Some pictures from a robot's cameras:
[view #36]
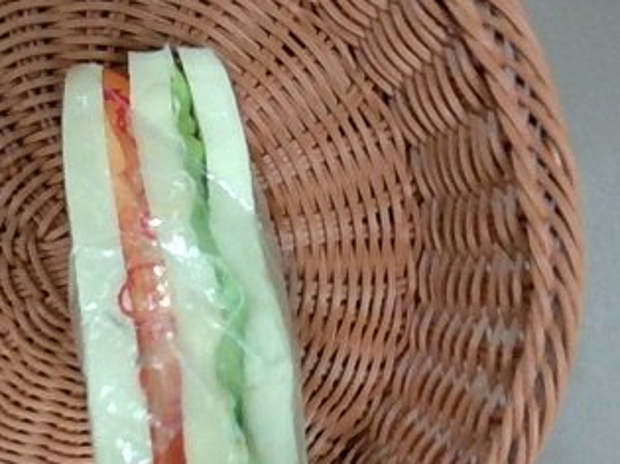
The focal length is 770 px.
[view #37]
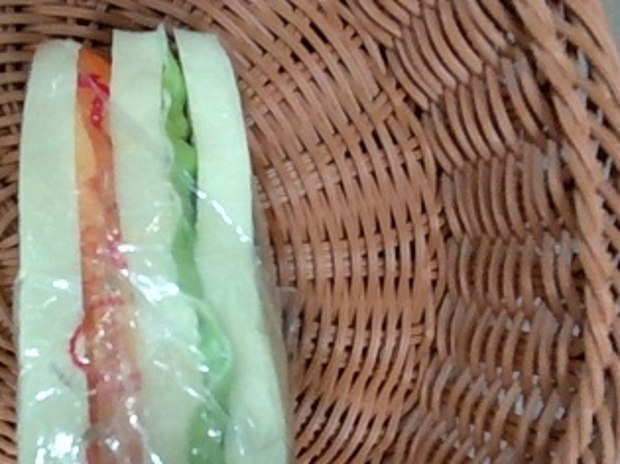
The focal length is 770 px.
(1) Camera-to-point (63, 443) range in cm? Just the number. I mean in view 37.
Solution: 12.4
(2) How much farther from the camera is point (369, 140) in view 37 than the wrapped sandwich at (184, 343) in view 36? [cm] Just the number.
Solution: 4.1
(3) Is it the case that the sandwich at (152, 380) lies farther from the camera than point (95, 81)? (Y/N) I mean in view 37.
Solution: N
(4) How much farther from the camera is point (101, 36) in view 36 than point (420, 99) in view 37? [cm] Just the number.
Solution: 3.7
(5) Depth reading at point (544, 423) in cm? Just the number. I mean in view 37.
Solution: 18.7
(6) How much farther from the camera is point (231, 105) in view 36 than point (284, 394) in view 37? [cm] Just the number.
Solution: 6.8
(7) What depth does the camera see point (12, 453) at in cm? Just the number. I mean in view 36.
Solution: 26.7
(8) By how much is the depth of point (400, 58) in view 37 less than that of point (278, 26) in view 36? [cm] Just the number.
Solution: 4.2
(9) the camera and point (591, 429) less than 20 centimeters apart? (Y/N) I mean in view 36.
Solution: N
